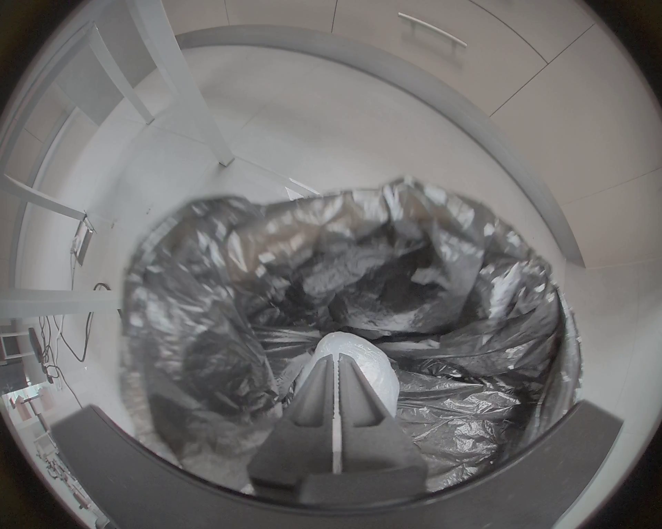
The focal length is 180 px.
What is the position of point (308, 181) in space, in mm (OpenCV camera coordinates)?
(-42, -151, 307)

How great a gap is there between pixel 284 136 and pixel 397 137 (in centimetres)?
25.3

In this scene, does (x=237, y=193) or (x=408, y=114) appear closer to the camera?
(x=237, y=193)

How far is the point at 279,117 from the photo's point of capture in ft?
1.04

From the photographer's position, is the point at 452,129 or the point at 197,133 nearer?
the point at 197,133

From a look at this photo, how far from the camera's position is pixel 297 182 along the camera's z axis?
0.998ft

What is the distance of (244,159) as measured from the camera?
298 millimetres

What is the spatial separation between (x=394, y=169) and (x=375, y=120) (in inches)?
5.75

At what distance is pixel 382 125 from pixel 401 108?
11.1 cm

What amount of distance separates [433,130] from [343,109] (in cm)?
24.5

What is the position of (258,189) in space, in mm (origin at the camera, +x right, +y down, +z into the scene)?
(-131, -135, 294)

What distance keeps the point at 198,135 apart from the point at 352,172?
0.36 meters

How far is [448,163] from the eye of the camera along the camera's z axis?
0.36 metres

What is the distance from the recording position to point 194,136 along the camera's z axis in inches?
11.40

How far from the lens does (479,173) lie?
0.37 m

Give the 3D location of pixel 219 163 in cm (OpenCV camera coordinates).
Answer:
(-22.3, -20.1, 29.1)

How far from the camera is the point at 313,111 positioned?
1.076 feet

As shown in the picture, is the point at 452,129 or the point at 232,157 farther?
the point at 452,129

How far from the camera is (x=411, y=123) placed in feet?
1.17

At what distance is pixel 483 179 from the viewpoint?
14.59 inches

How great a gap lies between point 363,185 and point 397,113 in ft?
0.86
